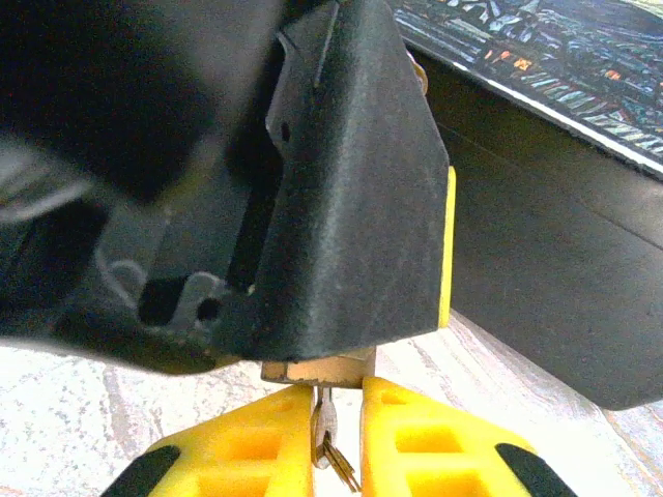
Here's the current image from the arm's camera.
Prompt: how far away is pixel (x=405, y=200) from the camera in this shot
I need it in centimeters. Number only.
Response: 6.4

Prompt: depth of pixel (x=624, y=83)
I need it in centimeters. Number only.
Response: 10.7

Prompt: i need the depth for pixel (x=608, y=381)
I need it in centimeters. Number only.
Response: 13.8

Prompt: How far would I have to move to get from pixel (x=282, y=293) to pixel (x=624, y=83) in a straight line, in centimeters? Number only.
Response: 11.4

